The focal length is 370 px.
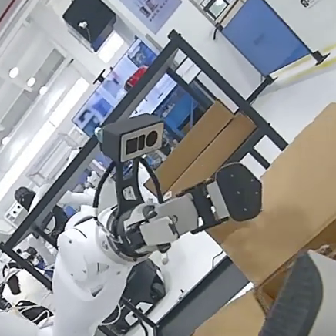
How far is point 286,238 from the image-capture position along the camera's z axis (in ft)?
1.518

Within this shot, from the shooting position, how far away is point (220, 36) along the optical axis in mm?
4105

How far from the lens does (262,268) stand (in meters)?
0.460

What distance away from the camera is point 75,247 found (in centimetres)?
48.5

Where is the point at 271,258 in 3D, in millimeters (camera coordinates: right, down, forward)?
(124, 113, 459)

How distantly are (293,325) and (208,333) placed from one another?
1.287 ft

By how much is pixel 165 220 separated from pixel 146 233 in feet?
0.080

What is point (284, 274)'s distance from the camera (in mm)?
441

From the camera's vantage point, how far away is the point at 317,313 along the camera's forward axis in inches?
3.19

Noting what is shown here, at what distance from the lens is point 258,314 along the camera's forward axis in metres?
0.398

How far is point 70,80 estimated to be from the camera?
528.4cm

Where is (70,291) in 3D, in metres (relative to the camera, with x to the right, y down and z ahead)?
(-0.140, 0.180, 0.510)

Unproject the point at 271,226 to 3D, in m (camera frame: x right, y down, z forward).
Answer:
(0.129, 0.077, 0.483)

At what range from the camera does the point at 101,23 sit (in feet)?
13.590
